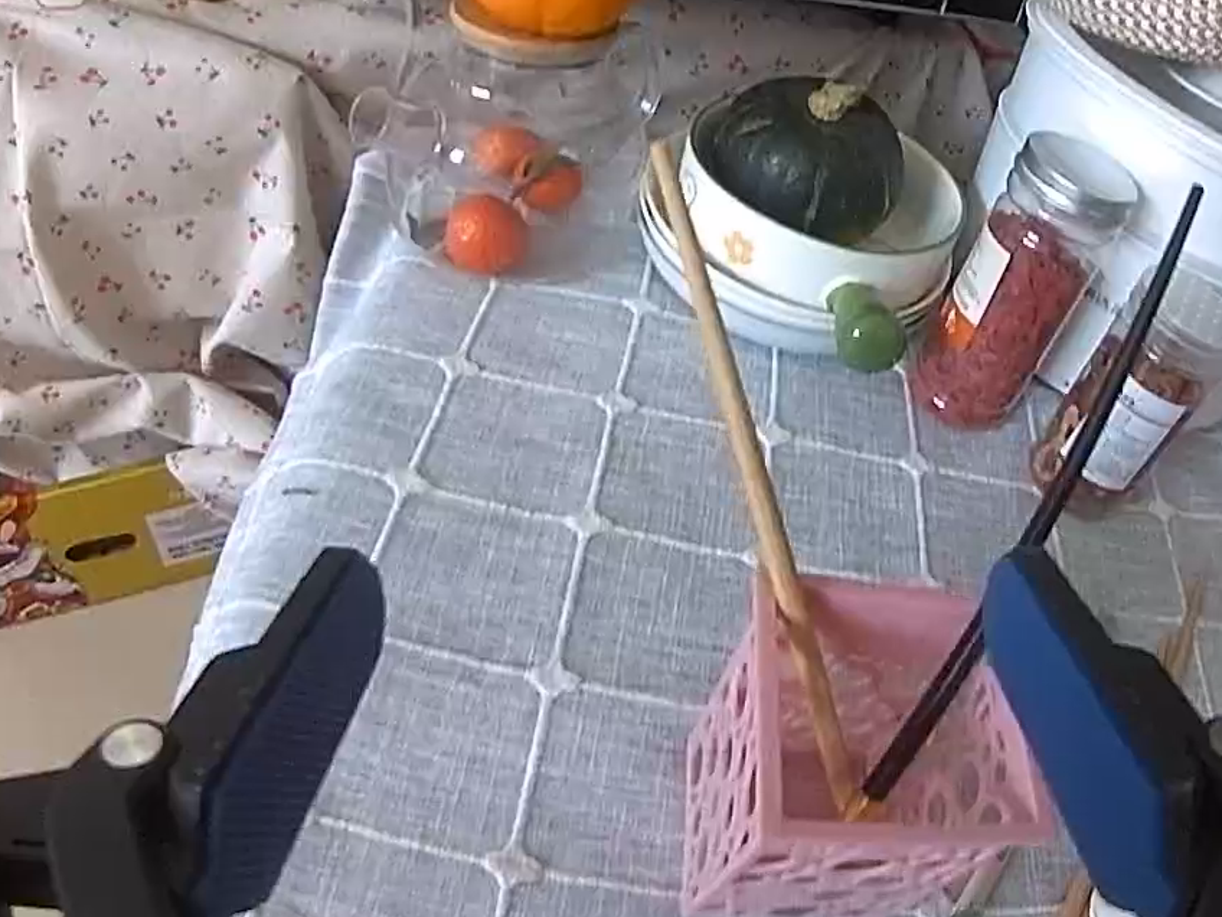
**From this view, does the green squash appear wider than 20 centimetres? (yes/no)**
No.

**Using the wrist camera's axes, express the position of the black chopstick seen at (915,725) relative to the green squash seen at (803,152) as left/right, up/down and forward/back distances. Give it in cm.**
0.5 to the right, 19.2 down, 19.7 back

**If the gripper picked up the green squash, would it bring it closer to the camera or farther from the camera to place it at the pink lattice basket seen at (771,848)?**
closer

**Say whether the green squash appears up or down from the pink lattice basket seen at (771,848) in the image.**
up

